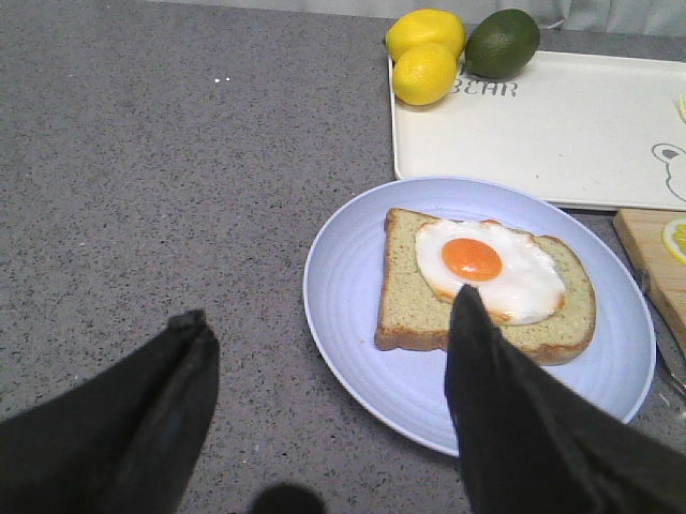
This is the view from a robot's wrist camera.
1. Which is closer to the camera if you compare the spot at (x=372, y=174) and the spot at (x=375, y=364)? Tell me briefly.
The spot at (x=375, y=364), by the look of it.
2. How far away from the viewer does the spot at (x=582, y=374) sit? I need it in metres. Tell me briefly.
Roughly 0.337 meters.
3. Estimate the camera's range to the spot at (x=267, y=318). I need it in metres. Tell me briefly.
Depth: 0.358 meters.
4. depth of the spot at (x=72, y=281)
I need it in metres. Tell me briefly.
0.369 meters or so.
